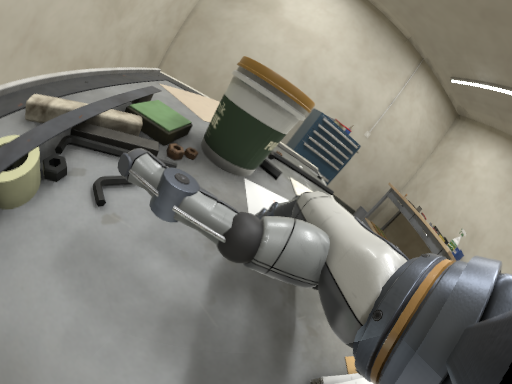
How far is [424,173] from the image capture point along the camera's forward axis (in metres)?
2.69

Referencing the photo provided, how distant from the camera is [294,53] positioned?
87.49 inches

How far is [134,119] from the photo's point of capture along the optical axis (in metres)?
0.19

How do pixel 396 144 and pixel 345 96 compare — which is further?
pixel 396 144

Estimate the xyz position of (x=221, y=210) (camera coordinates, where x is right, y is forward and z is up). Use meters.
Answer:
(-0.014, 0.083, -0.008)

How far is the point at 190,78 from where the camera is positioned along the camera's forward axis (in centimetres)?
244.0

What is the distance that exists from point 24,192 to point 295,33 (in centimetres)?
295.1

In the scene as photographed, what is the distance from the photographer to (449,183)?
212.9cm

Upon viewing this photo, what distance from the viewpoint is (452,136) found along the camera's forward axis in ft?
7.51

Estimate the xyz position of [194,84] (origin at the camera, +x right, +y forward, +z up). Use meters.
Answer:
(-0.849, 2.483, 1.483)

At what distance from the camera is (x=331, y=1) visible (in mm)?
1774

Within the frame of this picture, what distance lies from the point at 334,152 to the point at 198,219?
256.7 centimetres

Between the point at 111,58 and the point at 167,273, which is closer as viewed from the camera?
the point at 167,273

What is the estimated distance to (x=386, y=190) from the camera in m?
3.10

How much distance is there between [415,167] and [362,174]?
111.7cm

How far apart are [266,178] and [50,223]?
0.999 feet

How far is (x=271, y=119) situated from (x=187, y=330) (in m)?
0.22

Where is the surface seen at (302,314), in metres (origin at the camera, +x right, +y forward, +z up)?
(0.041, 0.157, -0.109)

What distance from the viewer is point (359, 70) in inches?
88.04

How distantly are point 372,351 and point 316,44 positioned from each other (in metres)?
2.98

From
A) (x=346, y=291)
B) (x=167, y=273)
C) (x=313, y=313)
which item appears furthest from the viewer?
(x=313, y=313)

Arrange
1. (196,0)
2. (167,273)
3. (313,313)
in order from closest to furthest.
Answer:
(167,273) → (313,313) → (196,0)

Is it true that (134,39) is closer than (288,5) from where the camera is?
Yes
